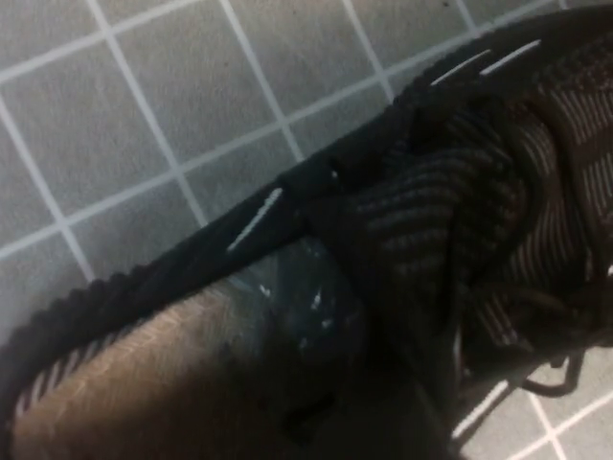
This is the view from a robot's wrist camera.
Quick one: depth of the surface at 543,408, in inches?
Depth: 3.1 inches.
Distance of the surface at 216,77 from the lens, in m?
About 0.192 meters from the camera.
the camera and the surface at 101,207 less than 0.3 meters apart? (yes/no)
yes
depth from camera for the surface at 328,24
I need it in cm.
Maybe 20.0 centimeters.
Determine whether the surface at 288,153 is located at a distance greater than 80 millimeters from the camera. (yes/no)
yes
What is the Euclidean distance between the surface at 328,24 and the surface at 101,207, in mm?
I'd say 98 millimeters.
